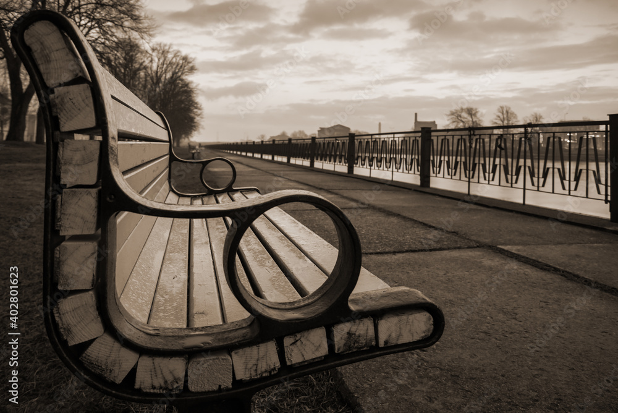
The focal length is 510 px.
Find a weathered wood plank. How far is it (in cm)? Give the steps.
Position in the image: (316, 246)
Edges: (243, 193), (375, 289)
Size in pixels = sqrt((375 - 243)^2 + (289 - 193)^2) = 163 px
True size ≈ 89.1 cm
Distance = focal length * true size / size in pixels = 510 * 89.1 / 163 = 278.8 cm
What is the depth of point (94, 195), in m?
1.920
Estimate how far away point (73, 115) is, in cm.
191.7
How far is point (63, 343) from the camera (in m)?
1.929
